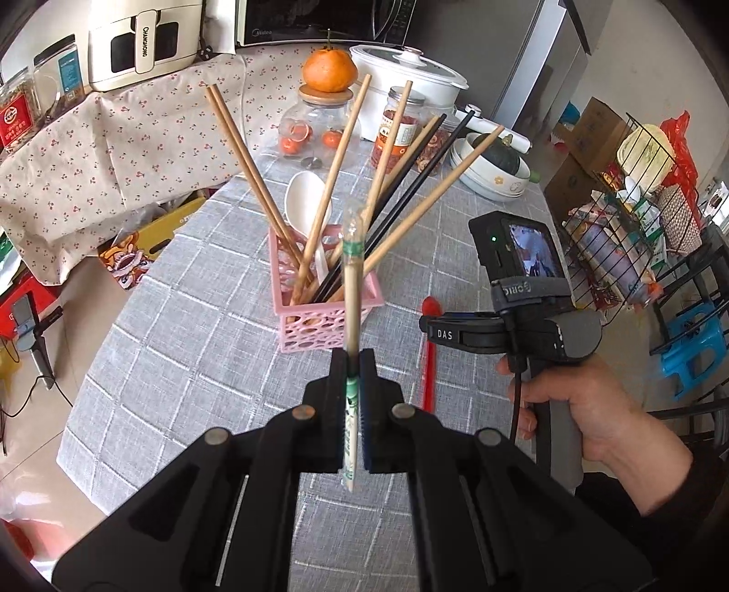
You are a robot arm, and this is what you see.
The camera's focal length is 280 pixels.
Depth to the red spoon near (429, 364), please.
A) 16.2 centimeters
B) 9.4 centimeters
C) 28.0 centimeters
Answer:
C
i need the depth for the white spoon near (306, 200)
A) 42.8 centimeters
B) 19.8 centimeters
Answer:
B
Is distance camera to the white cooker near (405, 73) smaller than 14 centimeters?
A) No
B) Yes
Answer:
A
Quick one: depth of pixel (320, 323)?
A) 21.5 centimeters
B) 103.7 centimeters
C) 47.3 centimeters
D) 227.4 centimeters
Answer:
A
